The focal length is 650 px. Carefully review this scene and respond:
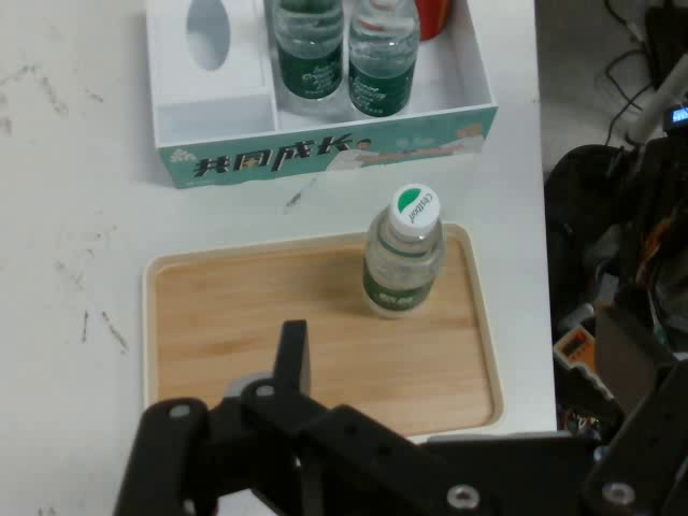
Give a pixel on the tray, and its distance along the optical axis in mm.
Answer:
(235,323), 578 mm

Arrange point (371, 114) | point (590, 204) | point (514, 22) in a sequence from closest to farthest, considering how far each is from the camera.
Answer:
point (371, 114), point (514, 22), point (590, 204)

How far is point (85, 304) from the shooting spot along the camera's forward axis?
23.15 inches

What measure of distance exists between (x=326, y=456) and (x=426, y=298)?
48.2 cm

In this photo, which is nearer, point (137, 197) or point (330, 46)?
point (330, 46)

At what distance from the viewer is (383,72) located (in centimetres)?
55.0

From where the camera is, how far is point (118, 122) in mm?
650

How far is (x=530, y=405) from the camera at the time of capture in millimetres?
564

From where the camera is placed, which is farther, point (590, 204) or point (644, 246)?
point (590, 204)

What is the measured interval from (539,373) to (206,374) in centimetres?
28.9

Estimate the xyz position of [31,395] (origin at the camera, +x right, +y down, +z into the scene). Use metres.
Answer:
(-0.268, 0.118, 0.561)

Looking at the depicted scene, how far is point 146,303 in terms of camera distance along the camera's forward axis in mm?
569

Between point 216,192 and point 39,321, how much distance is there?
0.639 ft

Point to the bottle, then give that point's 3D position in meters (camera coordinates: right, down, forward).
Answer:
(404, 263), at (0.043, 0.005, 0.461)

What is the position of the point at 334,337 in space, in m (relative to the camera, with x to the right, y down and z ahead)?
(-0.009, 0.071, 0.574)

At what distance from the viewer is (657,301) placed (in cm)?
83.2

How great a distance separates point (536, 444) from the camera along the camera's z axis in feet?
0.387

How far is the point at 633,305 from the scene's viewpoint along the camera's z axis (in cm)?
83.5

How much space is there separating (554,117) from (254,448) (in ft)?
4.140
